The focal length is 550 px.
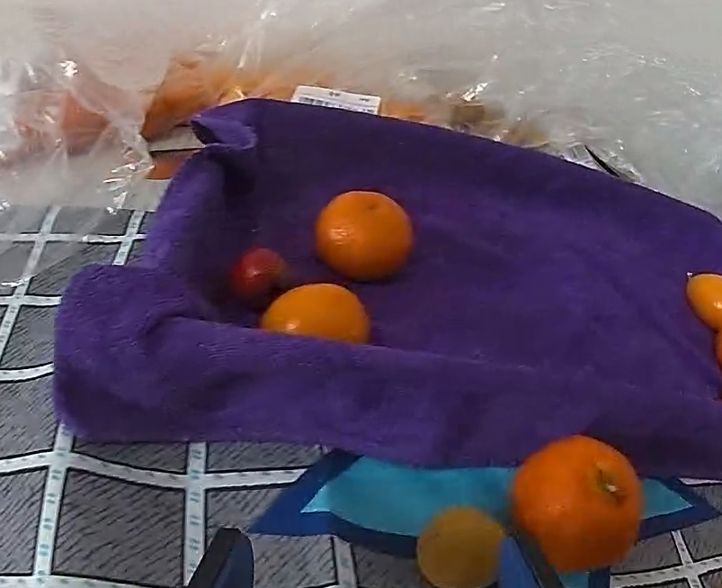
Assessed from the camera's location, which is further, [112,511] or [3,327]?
[3,327]

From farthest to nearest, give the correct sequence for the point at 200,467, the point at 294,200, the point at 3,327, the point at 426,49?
the point at 426,49 → the point at 294,200 → the point at 3,327 → the point at 200,467

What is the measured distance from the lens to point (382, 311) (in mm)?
223

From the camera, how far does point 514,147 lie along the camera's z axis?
0.33 m

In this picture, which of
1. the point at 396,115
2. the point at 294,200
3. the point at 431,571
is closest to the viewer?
the point at 431,571

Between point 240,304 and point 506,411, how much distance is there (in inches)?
4.01

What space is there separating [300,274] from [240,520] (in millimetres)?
113

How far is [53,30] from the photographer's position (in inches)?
10.96

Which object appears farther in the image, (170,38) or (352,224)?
(170,38)

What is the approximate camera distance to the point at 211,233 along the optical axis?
0.21 meters

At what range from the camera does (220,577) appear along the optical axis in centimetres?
8.7

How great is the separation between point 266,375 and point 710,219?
342 mm

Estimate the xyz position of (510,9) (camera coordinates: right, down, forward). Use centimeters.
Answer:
(11.1, -22.7, 38.3)

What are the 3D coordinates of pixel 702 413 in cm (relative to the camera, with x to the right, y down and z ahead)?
(12.4, 3.8, 17.0)

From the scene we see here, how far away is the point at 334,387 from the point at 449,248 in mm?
135

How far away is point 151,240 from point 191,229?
0.050 ft

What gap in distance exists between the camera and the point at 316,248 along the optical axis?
0.24 metres

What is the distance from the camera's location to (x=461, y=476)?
0.17m

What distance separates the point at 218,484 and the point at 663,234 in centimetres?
32.5

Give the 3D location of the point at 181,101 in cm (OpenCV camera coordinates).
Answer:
(-12.1, -13.6, 35.1)

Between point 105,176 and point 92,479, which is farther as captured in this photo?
point 105,176

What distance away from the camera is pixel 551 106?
383 millimetres

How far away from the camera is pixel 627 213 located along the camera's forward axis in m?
0.34
